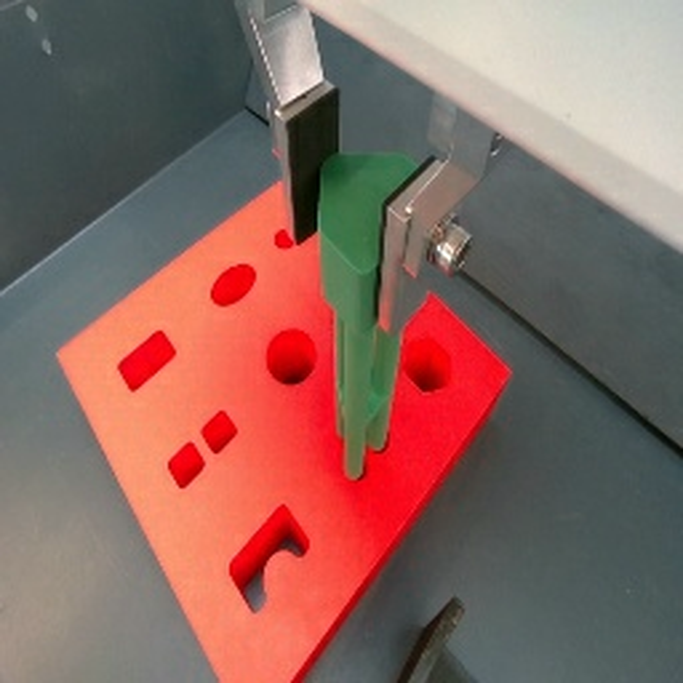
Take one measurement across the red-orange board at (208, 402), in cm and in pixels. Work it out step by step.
True size ≈ 24.0 cm
Edge pixels: (97, 322), (399, 541)
Size in the image = √((399 − 97)² + (541 − 322)²) = 373 px
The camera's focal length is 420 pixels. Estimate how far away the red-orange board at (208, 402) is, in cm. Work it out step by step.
Distance from the camera = focal length × true size ÷ size in the image = 420 × 24.0 ÷ 373 = 27.0 cm
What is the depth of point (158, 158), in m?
0.447
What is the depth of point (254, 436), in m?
0.266
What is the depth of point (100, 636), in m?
0.258
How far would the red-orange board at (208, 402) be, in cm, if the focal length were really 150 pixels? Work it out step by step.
Distance from the camera = focal length × true size ÷ size in the image = 150 × 24.0 ÷ 373 = 9.7 cm
